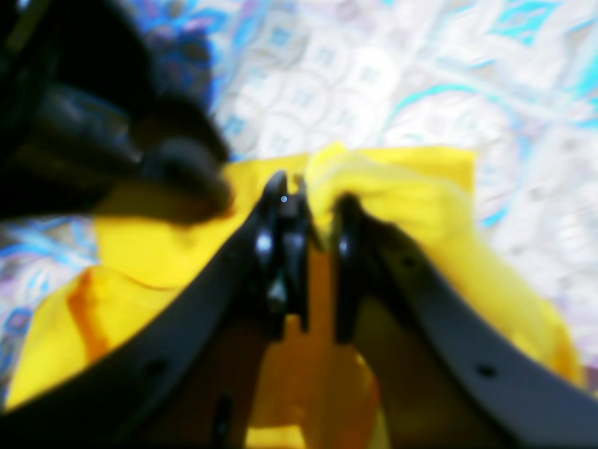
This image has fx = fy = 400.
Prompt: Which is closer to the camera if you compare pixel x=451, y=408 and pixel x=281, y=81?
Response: Pixel x=451, y=408.

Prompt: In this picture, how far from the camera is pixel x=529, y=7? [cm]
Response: 21.8 cm.

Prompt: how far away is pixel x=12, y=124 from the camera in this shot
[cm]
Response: 11.7 cm.

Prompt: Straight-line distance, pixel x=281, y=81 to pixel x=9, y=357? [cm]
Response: 22.2 cm.

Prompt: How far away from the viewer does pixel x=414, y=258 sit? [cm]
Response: 8.3 cm.

